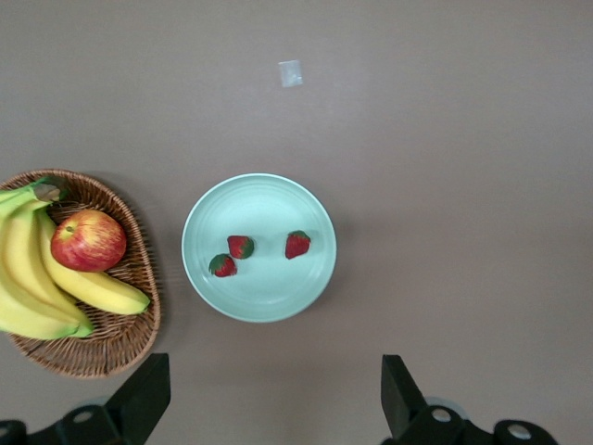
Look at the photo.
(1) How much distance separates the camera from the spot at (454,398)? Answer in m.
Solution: 0.544 m
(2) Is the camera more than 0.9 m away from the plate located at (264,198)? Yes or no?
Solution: No
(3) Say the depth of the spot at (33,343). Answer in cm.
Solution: 47.6 cm
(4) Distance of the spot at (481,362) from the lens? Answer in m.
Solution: 0.534 m
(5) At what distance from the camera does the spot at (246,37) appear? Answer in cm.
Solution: 43.5 cm
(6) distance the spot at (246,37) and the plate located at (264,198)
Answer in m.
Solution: 0.198 m
